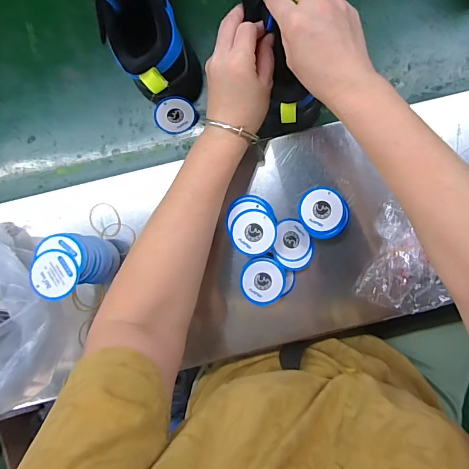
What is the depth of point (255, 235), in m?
0.402
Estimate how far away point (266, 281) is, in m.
0.416
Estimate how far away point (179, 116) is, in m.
0.463
